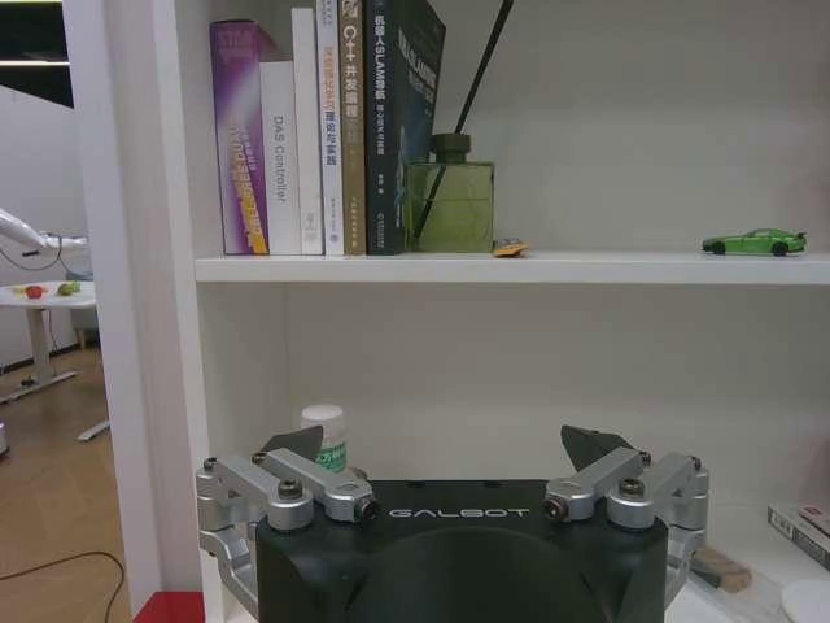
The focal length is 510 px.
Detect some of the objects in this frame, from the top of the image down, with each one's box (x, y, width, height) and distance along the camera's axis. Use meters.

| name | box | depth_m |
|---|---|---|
| white book | [316, 0, 29, 256] | 0.447 |
| brown book | [338, 0, 29, 256] | 0.432 |
| black book | [366, 0, 80, 254] | 0.472 |
| white book | [292, 8, 32, 248] | 0.437 |
| purple box | [210, 21, 68, 233] | 0.442 |
| white book | [259, 61, 43, 193] | 0.445 |
| green glass diffuser bottle | [406, 134, 88, 119] | 0.510 |
| green toy car | [703, 228, 104, 29] | 0.457 |
| white plastic bottle | [301, 405, 47, 67] | 0.467 |

